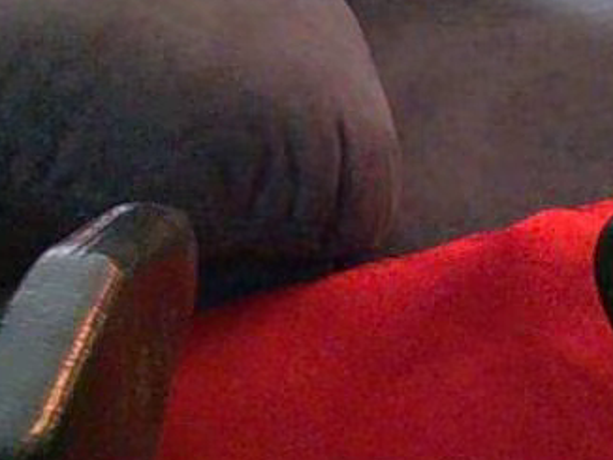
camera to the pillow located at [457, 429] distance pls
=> 305 mm
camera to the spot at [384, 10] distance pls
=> 579 mm
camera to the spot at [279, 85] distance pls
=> 310 mm
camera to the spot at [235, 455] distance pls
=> 319 mm
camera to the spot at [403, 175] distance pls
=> 422 mm
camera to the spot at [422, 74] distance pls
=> 489 mm
